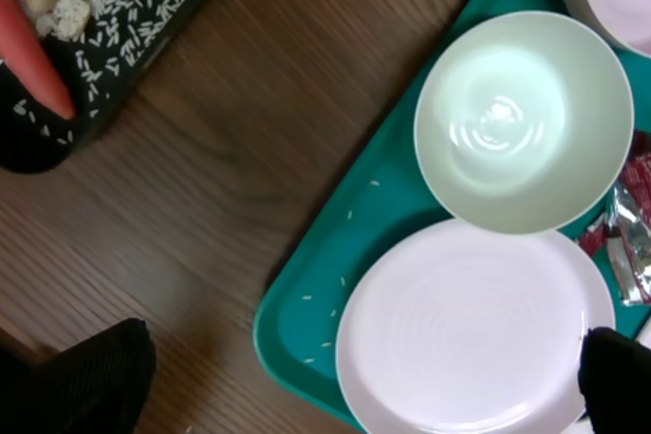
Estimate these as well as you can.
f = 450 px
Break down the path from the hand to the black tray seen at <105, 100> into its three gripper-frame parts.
15.3 centimeters to the left, 0.2 centimeters up, 18.5 centimeters forward
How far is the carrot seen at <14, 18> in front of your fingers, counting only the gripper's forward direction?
approx. 17.4 centimeters
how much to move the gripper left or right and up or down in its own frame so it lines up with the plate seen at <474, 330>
7.3 centimeters to the right, 15.4 centimeters down
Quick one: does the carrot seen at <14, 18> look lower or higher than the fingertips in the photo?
higher
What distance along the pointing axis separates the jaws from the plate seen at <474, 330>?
approx. 16.4 centimeters
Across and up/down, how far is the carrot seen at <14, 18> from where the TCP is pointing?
18.3 centimeters to the left, 4.8 centimeters up
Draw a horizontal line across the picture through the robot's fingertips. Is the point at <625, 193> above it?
yes
